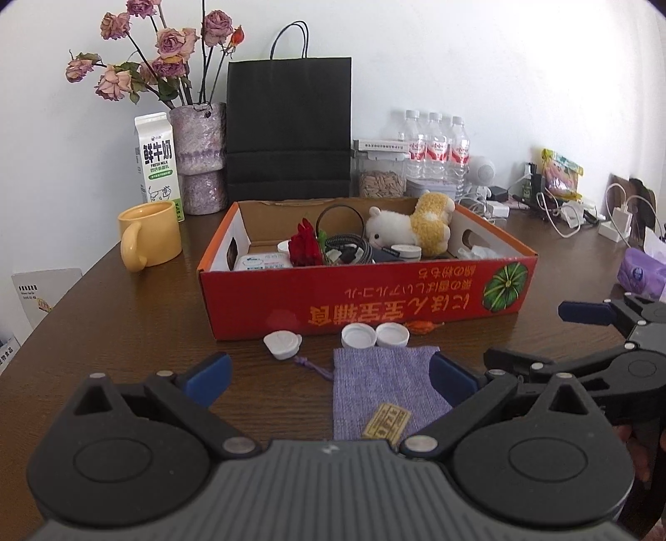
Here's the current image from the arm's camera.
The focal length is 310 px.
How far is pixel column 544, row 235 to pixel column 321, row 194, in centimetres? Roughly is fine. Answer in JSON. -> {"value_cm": 49}
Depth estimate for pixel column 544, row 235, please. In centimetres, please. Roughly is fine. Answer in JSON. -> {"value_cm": 55}
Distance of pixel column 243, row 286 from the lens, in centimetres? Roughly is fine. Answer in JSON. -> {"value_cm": 24}
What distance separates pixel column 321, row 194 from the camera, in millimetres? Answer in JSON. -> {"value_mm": 627}
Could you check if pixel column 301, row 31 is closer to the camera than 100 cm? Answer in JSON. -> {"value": true}
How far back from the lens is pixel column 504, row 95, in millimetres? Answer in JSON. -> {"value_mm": 652}
